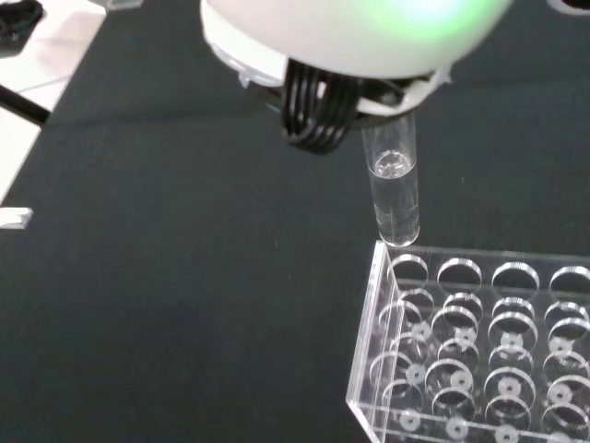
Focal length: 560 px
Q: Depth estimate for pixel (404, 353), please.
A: approx. 319 mm
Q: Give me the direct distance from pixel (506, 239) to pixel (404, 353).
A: approx. 96 mm
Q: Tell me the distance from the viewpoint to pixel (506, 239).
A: approx. 345 mm
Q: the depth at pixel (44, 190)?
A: approx. 485 mm
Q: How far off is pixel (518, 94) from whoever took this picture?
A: approx. 406 mm
